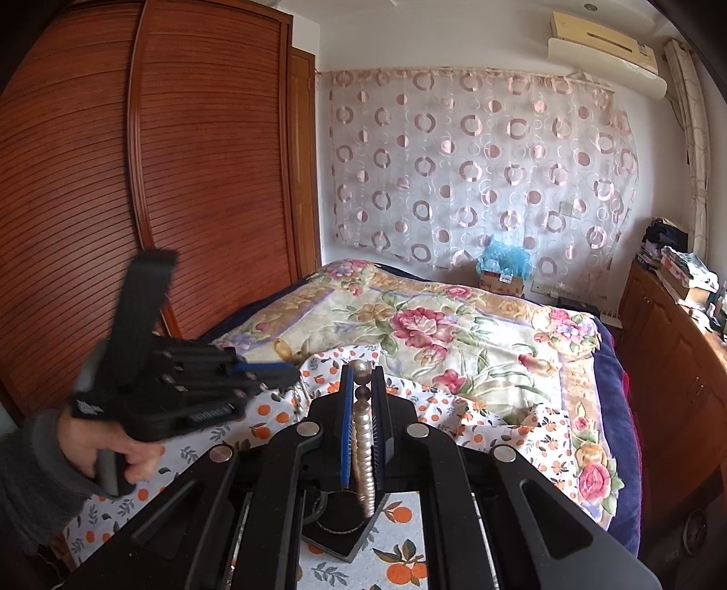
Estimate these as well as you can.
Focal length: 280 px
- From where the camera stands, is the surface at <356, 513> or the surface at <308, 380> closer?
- The surface at <356, 513>
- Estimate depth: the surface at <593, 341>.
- Roughly 87.7 centimeters
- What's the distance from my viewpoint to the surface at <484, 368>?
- Roughly 83.7 centimeters
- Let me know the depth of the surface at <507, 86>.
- Roughly 118.0 centimeters
